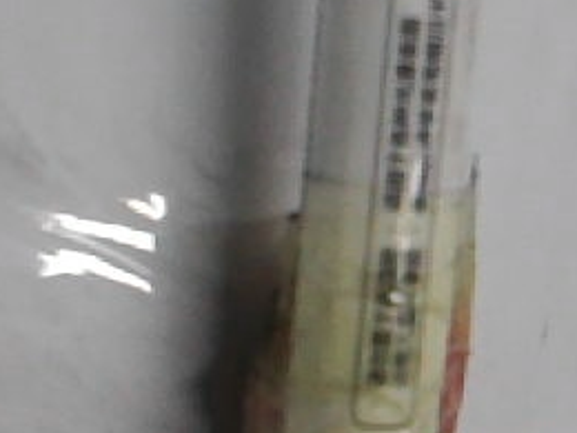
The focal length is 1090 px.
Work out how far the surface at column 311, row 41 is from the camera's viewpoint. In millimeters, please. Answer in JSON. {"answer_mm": 107}
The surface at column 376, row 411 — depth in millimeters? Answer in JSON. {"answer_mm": 87}
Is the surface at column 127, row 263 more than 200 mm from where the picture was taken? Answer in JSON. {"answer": false}
